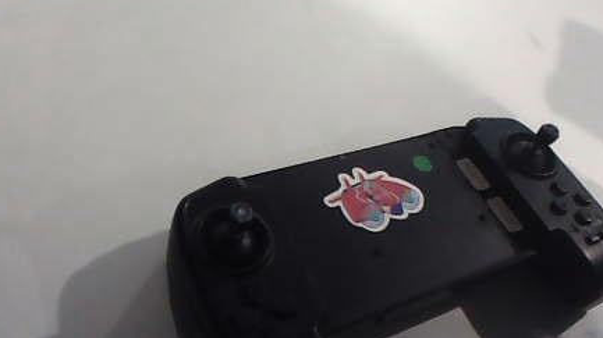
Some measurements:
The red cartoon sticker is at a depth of 310 millimetres.
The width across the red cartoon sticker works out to 36 millimetres.
